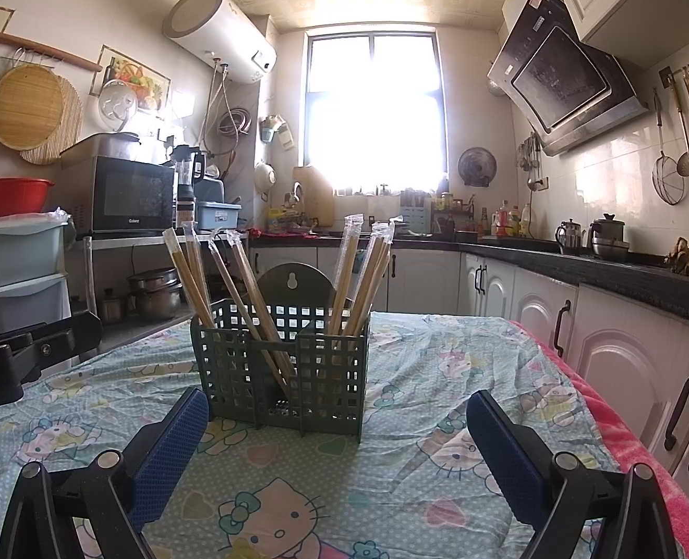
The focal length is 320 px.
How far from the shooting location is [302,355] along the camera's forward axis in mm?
278

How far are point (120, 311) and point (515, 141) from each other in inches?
105.82

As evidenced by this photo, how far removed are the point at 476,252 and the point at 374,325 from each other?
91.9cm

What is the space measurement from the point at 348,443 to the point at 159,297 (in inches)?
45.13

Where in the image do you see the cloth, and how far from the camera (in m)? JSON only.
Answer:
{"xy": [392, 535], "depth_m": 0.162}

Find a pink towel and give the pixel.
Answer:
[653,457]

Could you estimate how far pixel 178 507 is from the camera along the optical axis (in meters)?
0.170

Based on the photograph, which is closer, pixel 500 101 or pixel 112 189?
pixel 112 189

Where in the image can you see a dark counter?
(653, 274)

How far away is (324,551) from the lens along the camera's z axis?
14.8 cm

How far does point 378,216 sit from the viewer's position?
2.301 meters

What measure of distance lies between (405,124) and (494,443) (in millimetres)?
2575

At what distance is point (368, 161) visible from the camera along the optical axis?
7.698 ft

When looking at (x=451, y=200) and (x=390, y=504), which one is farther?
(x=451, y=200)

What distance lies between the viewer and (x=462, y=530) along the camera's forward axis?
159mm

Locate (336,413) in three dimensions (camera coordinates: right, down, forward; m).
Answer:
(-0.007, 0.128, 0.288)

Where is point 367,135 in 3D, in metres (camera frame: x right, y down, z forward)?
(0.182, -1.136, 2.332)

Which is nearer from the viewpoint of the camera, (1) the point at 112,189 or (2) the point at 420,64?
(1) the point at 112,189

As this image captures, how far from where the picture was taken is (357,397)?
10.97 inches

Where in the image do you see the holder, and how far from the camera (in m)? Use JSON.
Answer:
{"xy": [282, 373], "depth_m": 0.289}

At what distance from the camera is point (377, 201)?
2.301 meters
